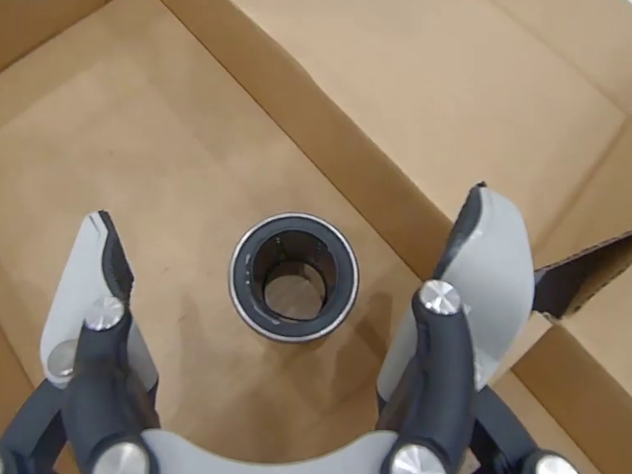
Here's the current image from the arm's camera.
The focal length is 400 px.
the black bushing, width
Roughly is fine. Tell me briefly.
5 cm or so.
